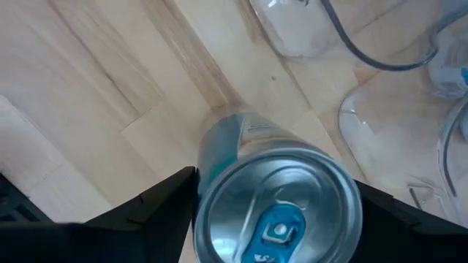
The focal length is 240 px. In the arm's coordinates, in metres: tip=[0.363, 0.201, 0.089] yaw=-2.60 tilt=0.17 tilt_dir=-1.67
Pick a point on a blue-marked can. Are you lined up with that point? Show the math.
Blue-marked can: at (280, 215)
Spot straight below the gripper: (258, 173)
Gap right in the image ≈ -0.001 m
Gap up in the image ≈ 0.003 m
Image right, in the arm's axes = (cos(yaw), sin(yaw)) = (cos(-2.60), sin(-2.60)) = (-0.857, -0.516)
Image up, in the arm's axes = (-sin(yaw), cos(yaw)) = (0.516, -0.857)
Move = gap right × image right + gap up × image up = -0.001 × (-0.857, -0.516) + 0.003 × (0.516, -0.857) = (0.002, -0.002) m
New position = tip + move = (0.363, 0.201) + (0.002, -0.002) = (0.365, 0.199) m
Length of the move = √(0.002² + (-0.002)²) = 0.003 m
Lined up (within 0.02 m)? 0.003 < 0.02, so yes
